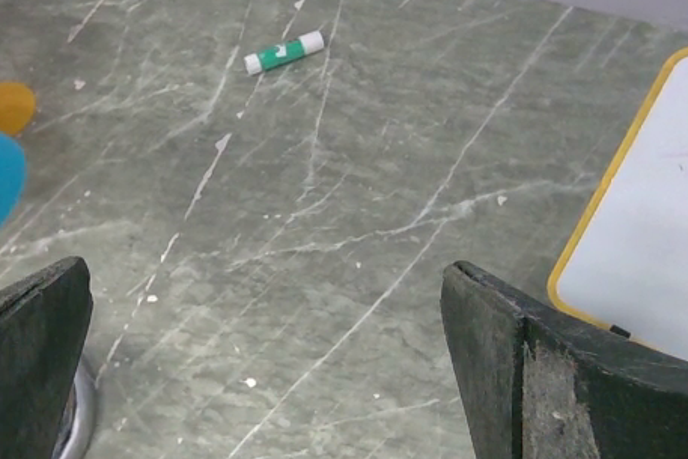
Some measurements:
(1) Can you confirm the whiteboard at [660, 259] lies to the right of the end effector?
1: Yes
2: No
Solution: 1
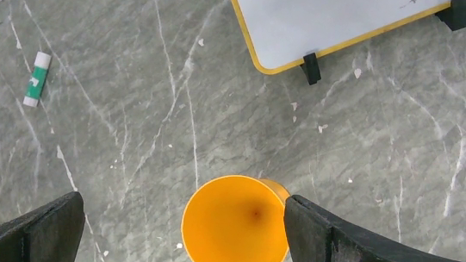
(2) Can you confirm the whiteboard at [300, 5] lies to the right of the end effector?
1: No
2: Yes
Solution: 2
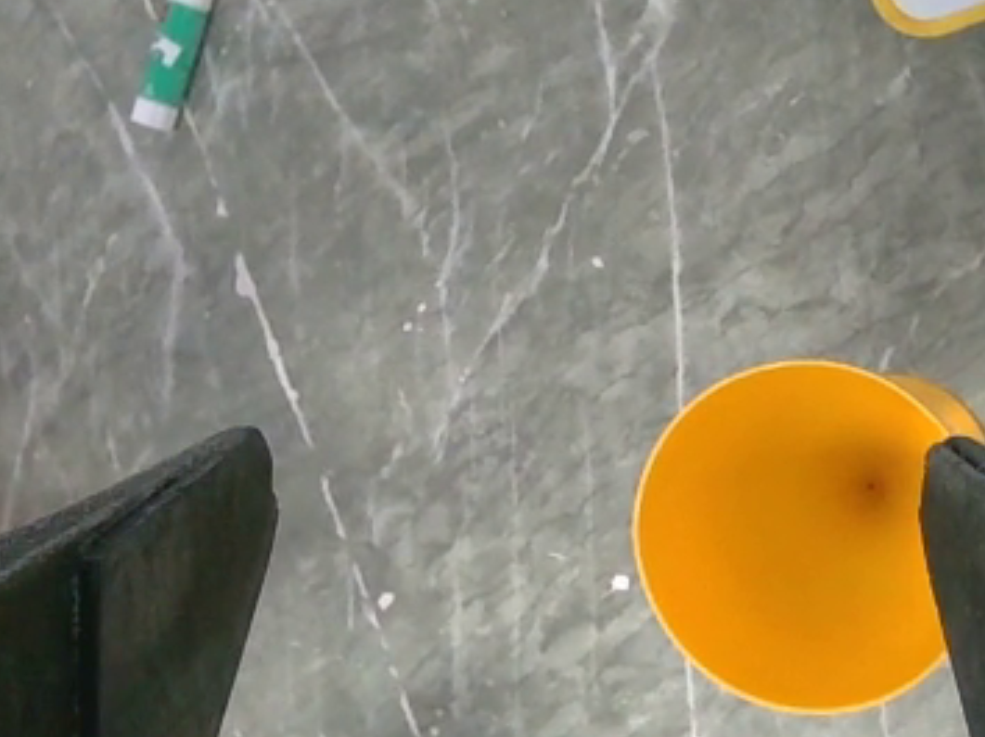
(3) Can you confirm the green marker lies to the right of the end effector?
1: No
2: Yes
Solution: 1
